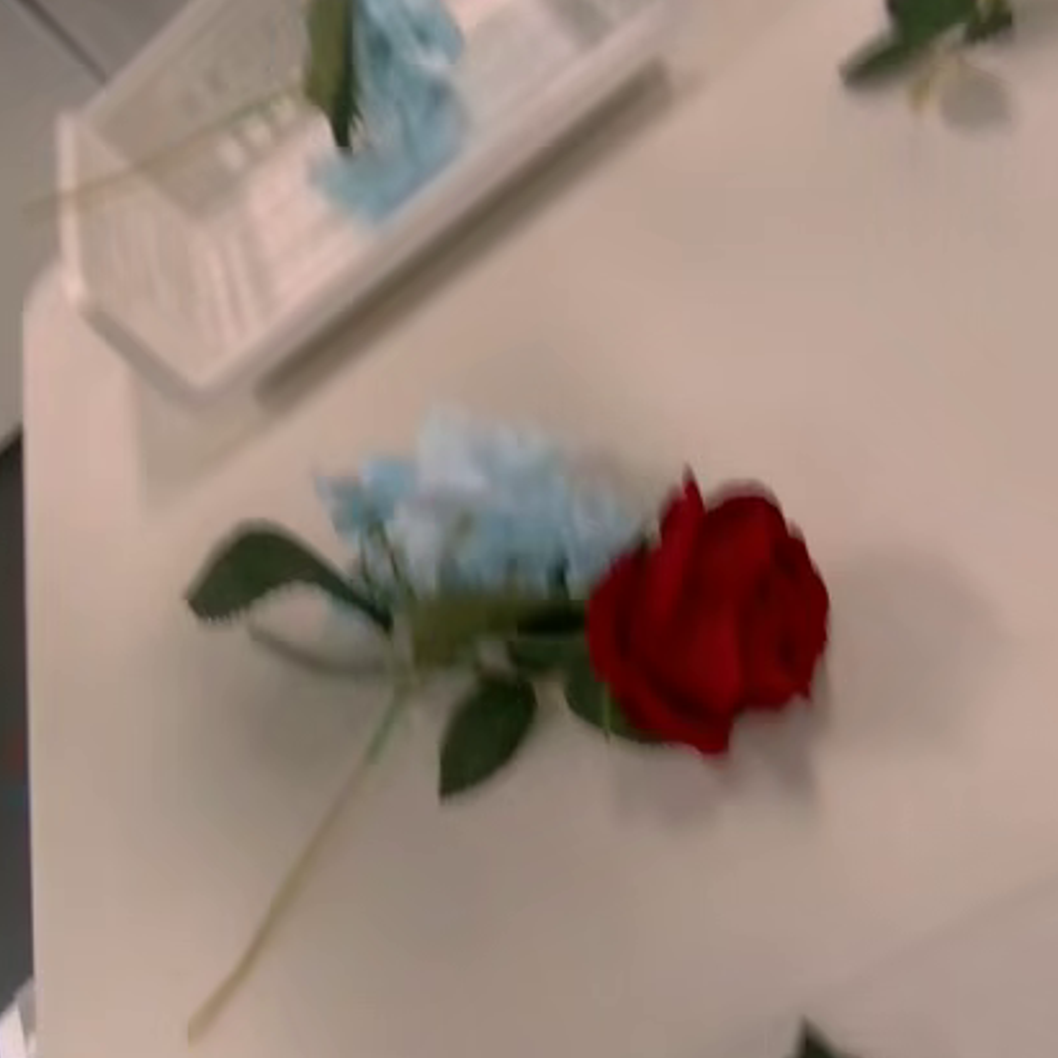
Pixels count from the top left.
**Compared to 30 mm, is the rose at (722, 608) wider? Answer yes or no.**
Yes.

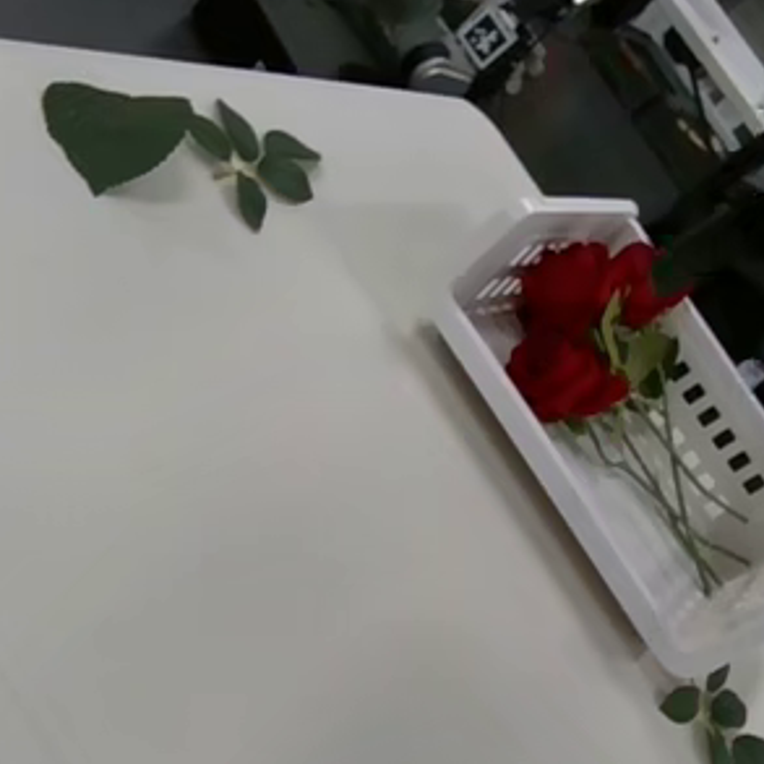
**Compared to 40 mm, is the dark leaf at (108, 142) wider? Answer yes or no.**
Yes.

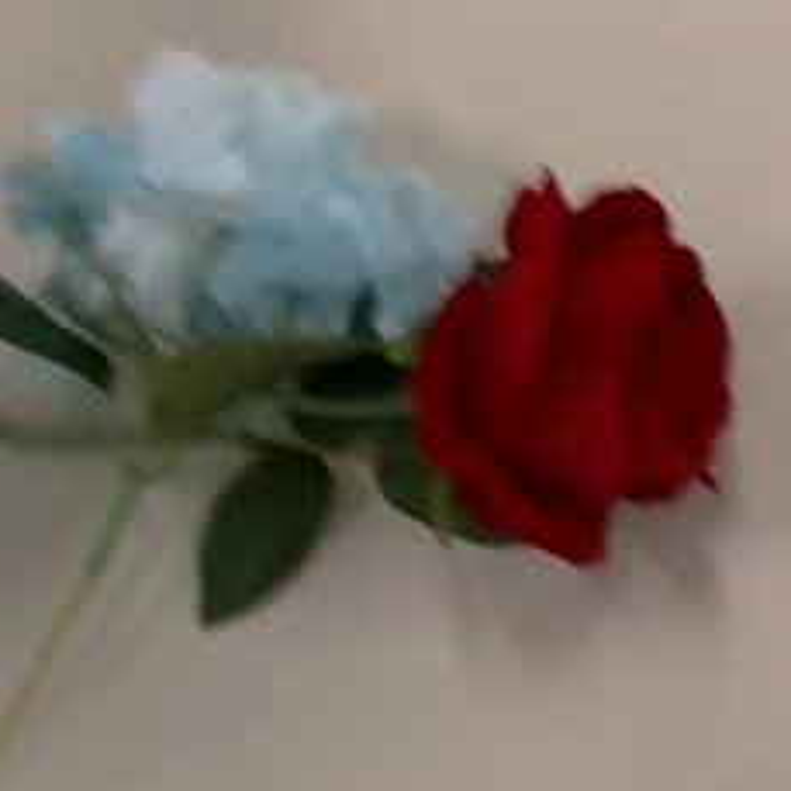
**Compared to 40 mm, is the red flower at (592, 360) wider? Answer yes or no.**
Yes.

